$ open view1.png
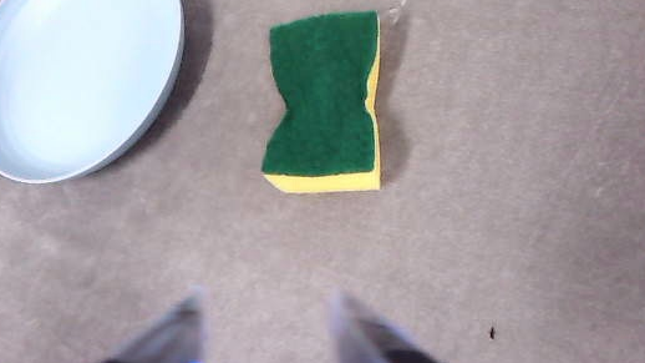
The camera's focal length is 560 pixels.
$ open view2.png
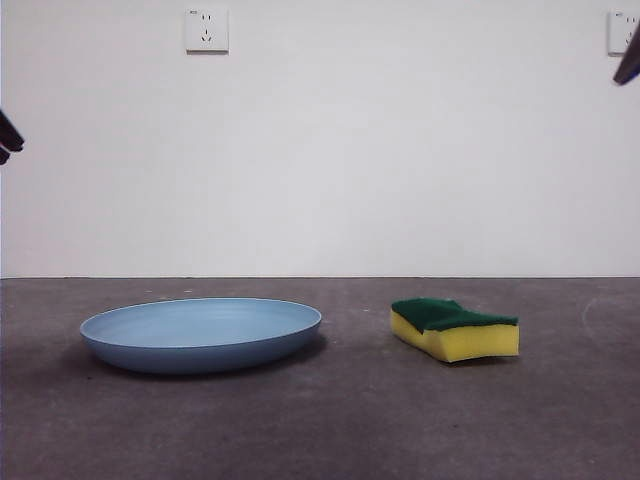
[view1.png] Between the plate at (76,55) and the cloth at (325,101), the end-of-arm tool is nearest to the cloth.
